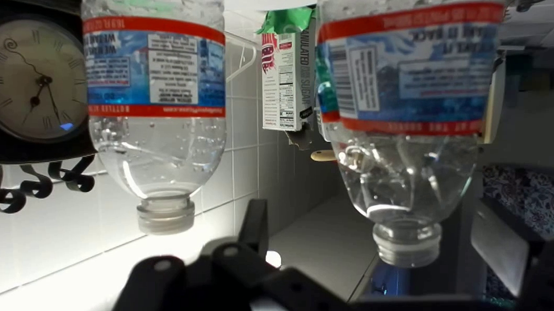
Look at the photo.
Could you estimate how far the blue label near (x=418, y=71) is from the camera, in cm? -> 12.5 centimeters.
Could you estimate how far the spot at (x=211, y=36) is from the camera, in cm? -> 18.3 centimeters.
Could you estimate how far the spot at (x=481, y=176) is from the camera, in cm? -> 135.3 centimeters.
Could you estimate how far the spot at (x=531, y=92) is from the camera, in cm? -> 124.2 centimeters.
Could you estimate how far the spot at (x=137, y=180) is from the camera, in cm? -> 18.2 centimeters.
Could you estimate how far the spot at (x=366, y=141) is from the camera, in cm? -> 14.6 centimeters.
